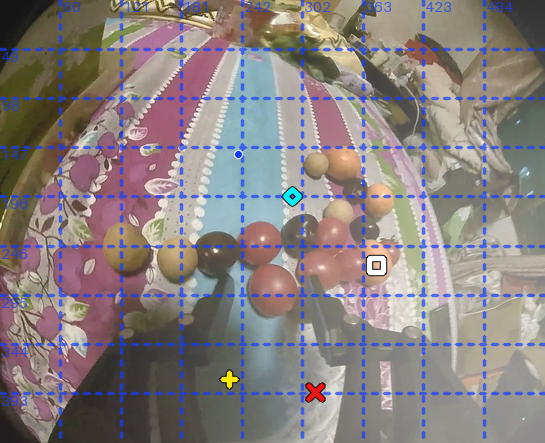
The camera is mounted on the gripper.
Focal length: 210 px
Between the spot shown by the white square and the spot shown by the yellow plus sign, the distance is 139 millimeters.
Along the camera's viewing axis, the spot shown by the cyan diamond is 176 millimeters out.
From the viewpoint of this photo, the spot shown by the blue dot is 168 millimeters away.
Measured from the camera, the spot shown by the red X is 111 millimeters away.
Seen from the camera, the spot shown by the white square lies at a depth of 158 millimeters.
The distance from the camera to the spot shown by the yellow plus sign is 96 millimeters.
